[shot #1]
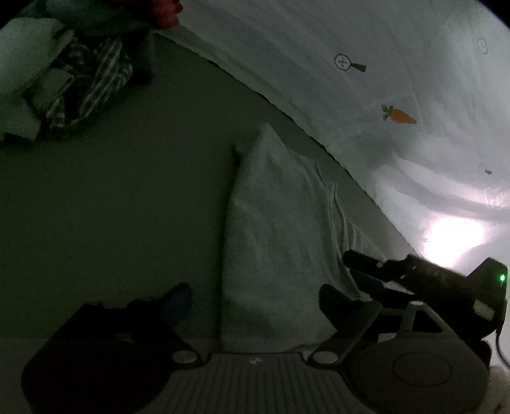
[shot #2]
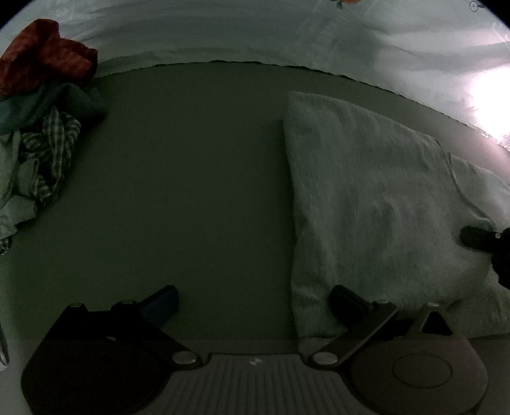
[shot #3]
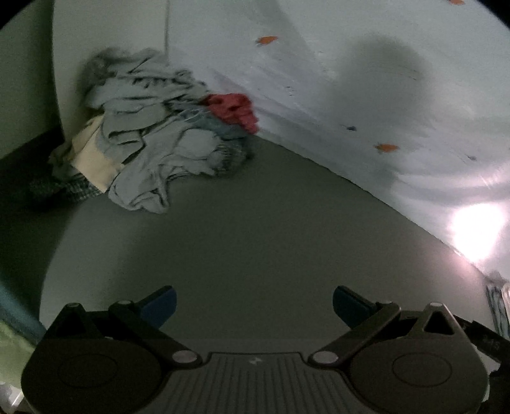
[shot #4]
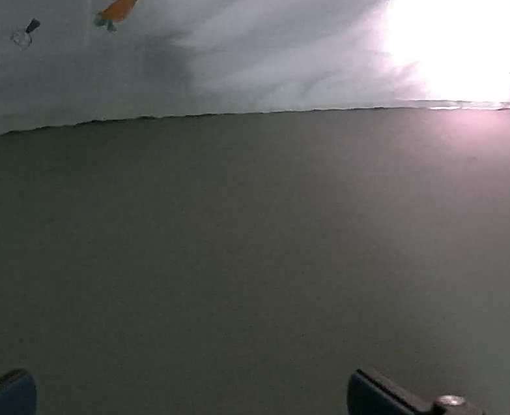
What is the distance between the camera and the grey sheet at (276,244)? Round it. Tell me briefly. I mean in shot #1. About 22 cm.
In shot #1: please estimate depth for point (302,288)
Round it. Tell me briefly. I'd estimate 22 cm.
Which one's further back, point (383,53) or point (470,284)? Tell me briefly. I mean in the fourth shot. That would be point (383,53).
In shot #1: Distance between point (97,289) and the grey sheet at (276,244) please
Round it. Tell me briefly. Straight line: 16 cm.
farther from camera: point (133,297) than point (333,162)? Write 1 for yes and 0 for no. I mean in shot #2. 0
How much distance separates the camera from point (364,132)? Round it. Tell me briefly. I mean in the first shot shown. It's 37 cm away.
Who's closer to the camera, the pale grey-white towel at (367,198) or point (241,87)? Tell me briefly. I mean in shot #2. I'd say the pale grey-white towel at (367,198).
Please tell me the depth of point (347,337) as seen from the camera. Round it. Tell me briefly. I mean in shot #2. It's about 7 cm away.
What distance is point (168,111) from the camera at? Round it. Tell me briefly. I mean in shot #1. 22 cm or so.
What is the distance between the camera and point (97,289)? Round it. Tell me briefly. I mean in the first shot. It's roughly 12 cm from the lens.
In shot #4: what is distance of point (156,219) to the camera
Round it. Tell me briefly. Looks like 48 cm.
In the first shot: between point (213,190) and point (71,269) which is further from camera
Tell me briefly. That would be point (213,190).
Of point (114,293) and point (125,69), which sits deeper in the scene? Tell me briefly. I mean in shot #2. Point (125,69), it's more distant.
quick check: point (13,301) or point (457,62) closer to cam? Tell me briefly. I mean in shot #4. Point (13,301).
